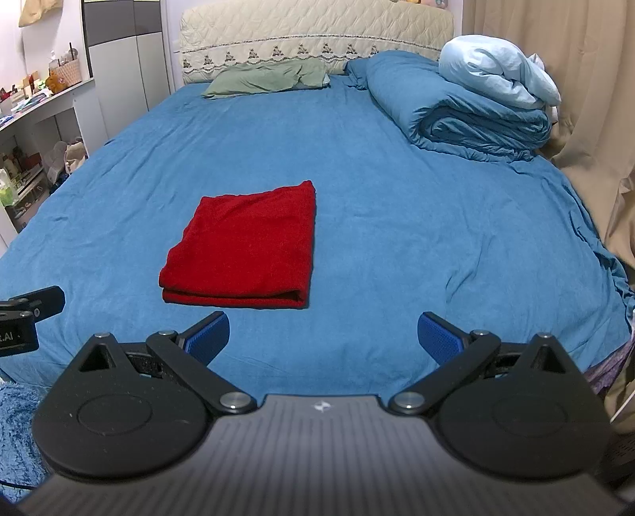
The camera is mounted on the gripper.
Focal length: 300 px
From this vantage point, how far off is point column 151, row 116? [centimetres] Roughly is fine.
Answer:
120 cm.
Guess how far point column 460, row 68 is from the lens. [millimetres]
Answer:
723 mm.
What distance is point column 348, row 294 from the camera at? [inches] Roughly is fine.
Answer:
19 in.
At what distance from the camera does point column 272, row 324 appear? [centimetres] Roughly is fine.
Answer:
43 cm.
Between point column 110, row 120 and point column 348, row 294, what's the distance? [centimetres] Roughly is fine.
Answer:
151 cm.
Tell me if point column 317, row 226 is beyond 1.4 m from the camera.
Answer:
No.
